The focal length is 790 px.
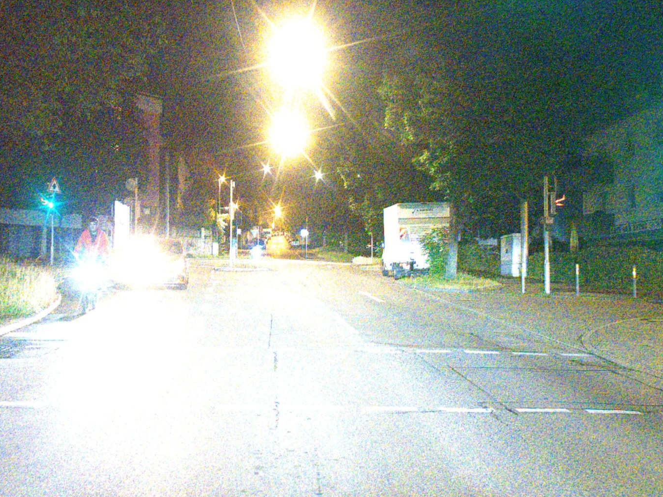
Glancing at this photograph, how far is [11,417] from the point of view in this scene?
6753 mm

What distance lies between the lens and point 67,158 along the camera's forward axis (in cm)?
4907

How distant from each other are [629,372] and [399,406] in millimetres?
3819

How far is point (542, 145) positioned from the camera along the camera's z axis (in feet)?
88.3

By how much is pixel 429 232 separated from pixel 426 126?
5.64 m

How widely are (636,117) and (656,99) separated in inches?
137

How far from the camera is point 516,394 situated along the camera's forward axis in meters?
8.20

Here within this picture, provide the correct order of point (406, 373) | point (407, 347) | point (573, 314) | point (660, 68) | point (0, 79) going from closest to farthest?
point (406, 373) → point (407, 347) → point (573, 314) → point (0, 79) → point (660, 68)

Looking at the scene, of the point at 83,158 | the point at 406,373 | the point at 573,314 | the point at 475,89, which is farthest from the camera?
the point at 83,158

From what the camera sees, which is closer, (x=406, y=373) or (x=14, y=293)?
(x=406, y=373)

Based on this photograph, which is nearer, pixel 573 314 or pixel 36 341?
pixel 36 341

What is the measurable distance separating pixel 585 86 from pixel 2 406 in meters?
24.5

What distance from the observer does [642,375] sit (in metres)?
9.70

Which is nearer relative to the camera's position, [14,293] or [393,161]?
[14,293]

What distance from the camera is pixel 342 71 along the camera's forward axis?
43.3 meters

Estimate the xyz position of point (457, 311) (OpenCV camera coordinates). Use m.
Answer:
(2.91, 1.39, 18.32)

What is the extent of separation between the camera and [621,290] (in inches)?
985

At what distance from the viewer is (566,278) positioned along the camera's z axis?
2933cm

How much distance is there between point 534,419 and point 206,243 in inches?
2649

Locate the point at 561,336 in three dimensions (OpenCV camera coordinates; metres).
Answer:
(3.86, 1.41, 13.46)

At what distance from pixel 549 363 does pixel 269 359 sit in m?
3.71

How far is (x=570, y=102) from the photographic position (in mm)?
25507

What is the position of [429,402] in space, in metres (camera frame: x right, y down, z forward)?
(0.95, 1.43, 7.76)
